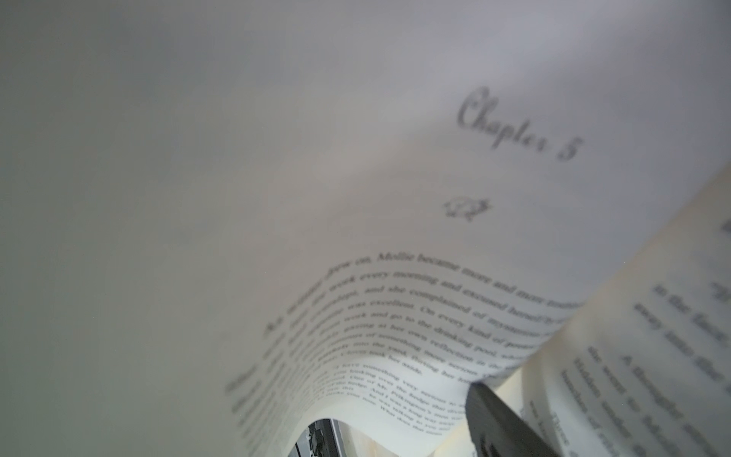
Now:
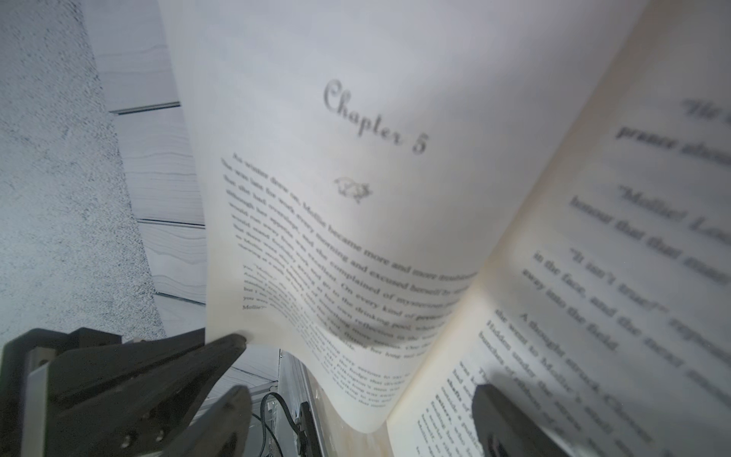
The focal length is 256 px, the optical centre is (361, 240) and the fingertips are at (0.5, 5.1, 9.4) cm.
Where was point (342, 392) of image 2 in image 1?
[391, 420]
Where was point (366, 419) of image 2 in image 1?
[415, 446]
